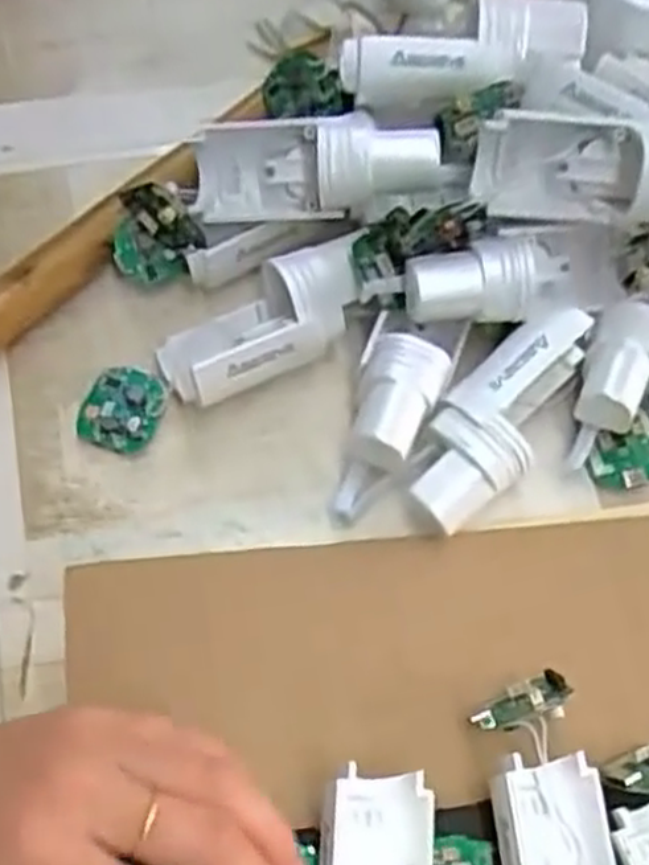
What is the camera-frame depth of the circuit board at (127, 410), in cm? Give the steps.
Edges: (141, 368), (104, 449)
True size across the view ≈ 3.4 cm
Size in pixels = √((141 − 104)² + (449 − 368)²) = 89 px
Focal length ≈ 990 px
Distance from the camera = focal length × true size / size in pixels = 990 × 3.4 / 89 = 37.8 cm
